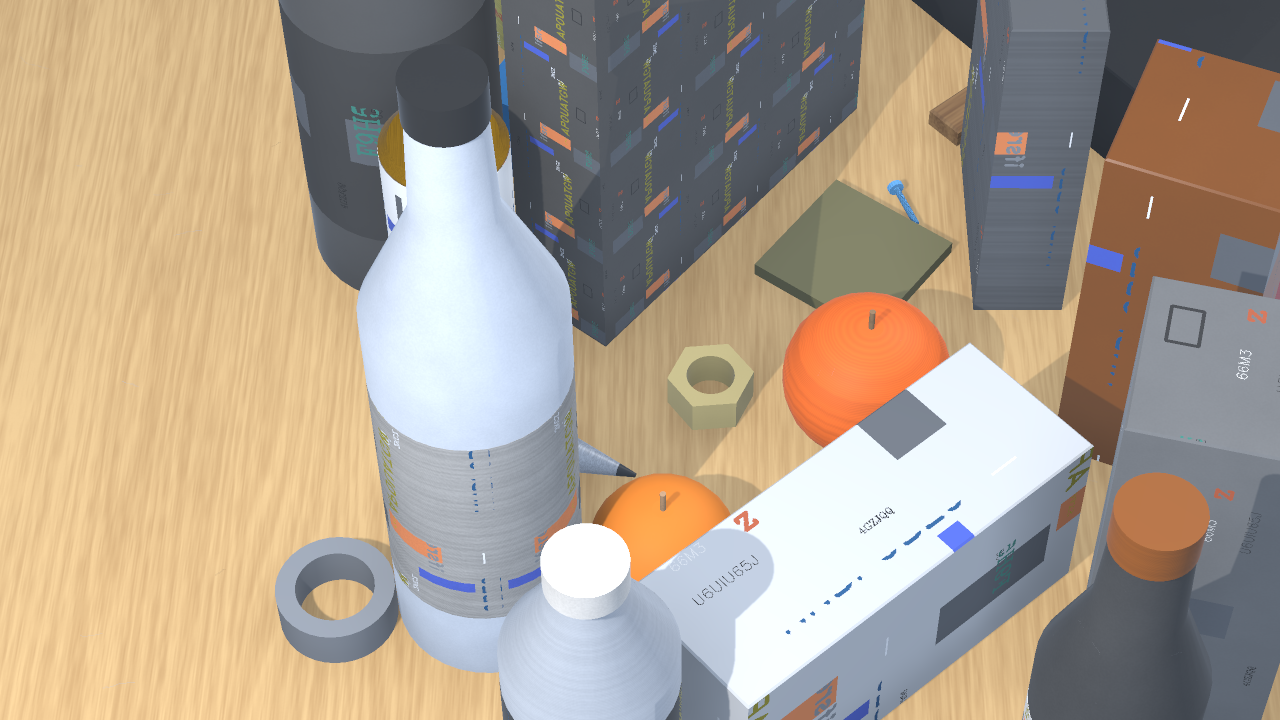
Say the depth of the nut @ (713, 369). Report lengths in centimetres.
Answer:
117.6 cm
how far is the box @ (1174, 217) from the nut @ (713, 369) in real life
Report lengths in centimetres.
Answer:
23.4 cm
From this vantage point, how far off is the bottle @ (466, 374) in centimetres?
Answer:
94.4 cm
